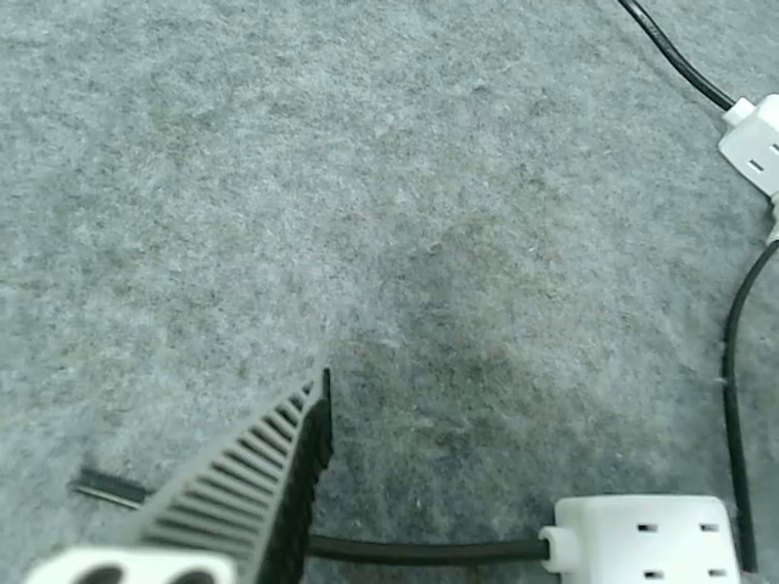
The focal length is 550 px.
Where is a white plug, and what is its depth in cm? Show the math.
Location: (621, 538)
Edges: (547, 539), (732, 539)
Apparent span = 732 − 547 = 185 px
Real span ≈ 5.4 cm
Depth = focal length × real span / apparent span = 550 × 5.4 / 185 = 16.1 cm
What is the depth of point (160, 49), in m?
0.194
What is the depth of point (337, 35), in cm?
21.9
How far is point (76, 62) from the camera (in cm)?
18.4
